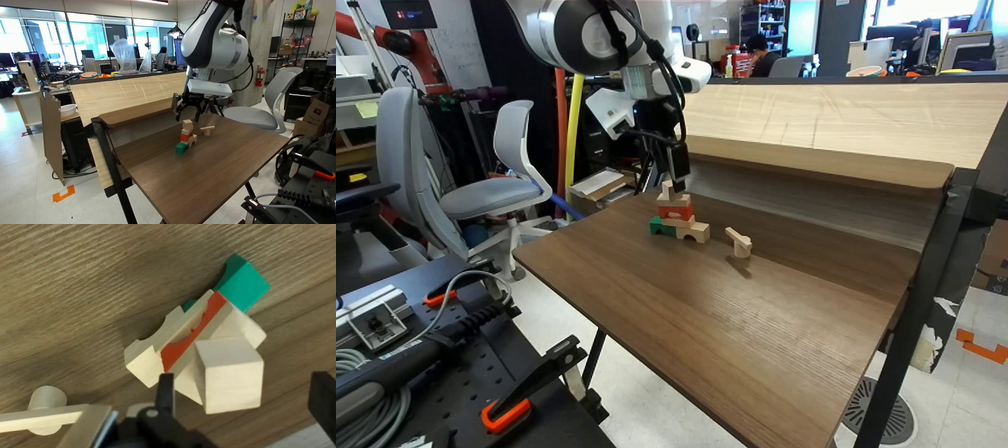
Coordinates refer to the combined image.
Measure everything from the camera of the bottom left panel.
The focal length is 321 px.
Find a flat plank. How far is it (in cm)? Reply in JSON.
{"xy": [38, 419], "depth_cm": 23.8}
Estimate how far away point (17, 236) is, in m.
0.22
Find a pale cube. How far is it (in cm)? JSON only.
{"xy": [234, 387], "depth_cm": 16.7}
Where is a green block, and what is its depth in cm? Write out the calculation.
Location: (246, 284)
Edge pixels: (224, 271), (260, 298)
Apparent span = sqrt((260 - 224)**2 + (298 - 271)**2) = 45 px
Real span ~ 3.4 cm
Distance = focal length * real span / apparent span = 321 * 3.4 / 45 = 24.3 cm
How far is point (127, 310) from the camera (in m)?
0.26
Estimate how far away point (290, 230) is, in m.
0.26
